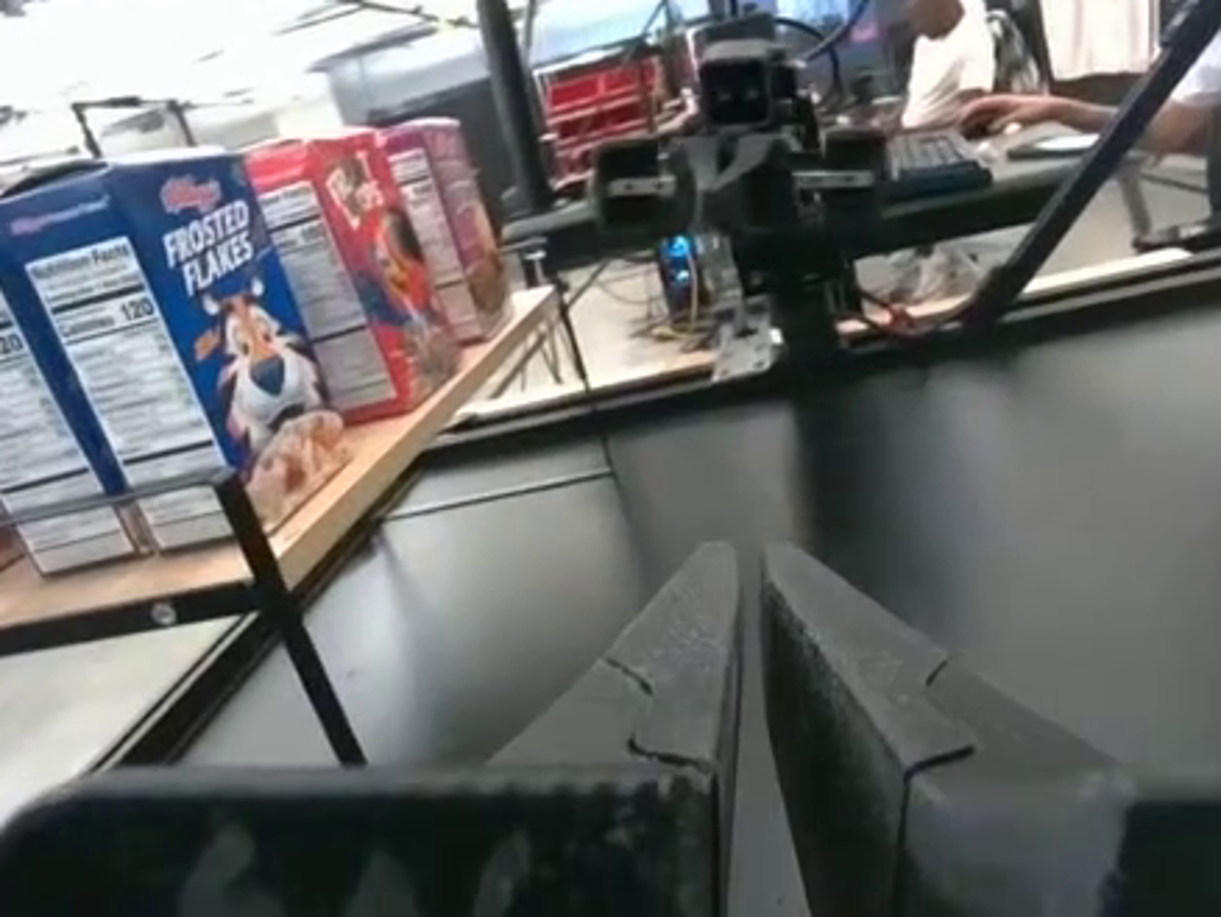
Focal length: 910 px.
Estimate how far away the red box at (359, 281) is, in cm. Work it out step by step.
Real size ≈ 11.8 cm
Endpoints: (307, 141), (407, 410)
Size in the image = √((407 − 307)² + (410 − 141)²) = 287 px
Distance from the camera = focal length × real size ÷ size in the image = 910 × 11.8 ÷ 287 = 37.4 cm
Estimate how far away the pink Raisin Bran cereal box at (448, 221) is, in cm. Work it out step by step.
Real size ≈ 12.1 cm
Endpoints: (415, 119), (487, 336)
Size in the image = √((487 − 415)² + (336 − 119)²) = 229 px
Distance from the camera = focal length × real size ÷ size in the image = 910 × 12.1 ÷ 229 = 48.1 cm
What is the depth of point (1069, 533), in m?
0.420
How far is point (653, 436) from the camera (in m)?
0.683
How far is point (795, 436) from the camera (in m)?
0.612
